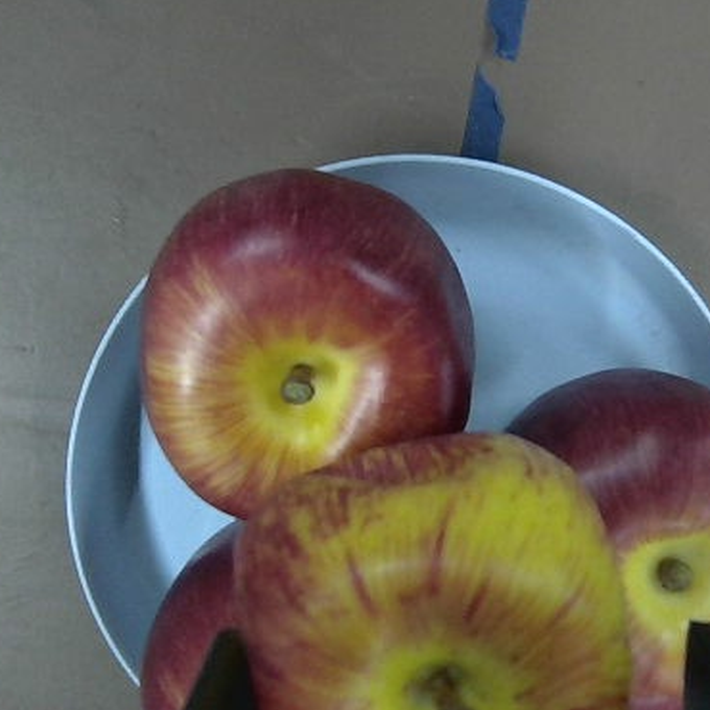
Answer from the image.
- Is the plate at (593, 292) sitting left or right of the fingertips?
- Confirmed: right.
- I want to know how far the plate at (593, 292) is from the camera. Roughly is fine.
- I'd estimate 24 centimeters.
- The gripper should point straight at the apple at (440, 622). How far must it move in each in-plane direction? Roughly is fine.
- Translate 1 centimeter to the left and 2 centimeters up.
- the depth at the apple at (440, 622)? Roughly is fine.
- 13 centimeters.
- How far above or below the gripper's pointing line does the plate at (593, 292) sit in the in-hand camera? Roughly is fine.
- Approximately 6 centimeters up.
